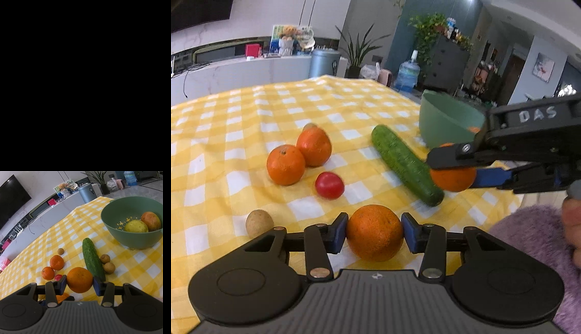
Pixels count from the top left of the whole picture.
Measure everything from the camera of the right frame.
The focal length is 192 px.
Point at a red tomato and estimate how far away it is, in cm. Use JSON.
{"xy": [329, 185], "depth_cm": 18.6}
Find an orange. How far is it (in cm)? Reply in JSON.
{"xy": [375, 233], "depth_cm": 11.8}
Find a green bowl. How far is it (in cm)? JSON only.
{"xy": [448, 123], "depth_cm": 26.4}
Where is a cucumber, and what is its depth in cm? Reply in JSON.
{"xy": [405, 164], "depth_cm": 23.1}
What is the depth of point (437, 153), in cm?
13.9
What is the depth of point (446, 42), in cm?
222.7
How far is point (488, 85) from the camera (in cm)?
393.6
